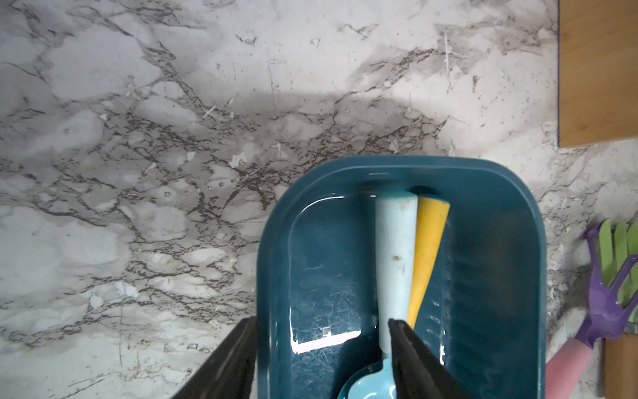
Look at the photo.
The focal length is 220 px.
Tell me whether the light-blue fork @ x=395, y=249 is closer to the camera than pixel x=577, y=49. yes
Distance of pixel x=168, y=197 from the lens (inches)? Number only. 5.8
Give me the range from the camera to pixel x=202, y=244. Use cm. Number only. 15.2
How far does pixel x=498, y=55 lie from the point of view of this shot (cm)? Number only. 20.0
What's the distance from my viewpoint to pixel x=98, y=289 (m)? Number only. 0.140
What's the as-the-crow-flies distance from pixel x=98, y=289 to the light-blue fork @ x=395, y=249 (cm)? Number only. 19.0
